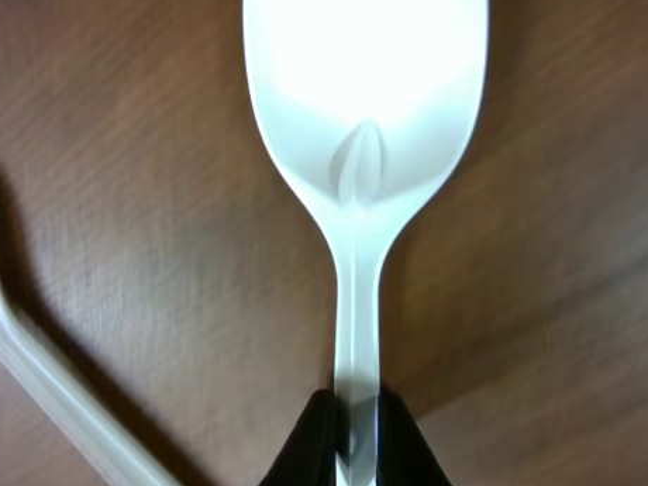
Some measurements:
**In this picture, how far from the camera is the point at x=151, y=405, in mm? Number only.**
103

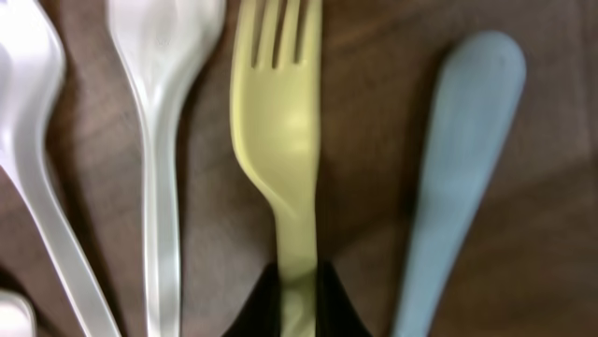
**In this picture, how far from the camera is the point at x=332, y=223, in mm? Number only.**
97

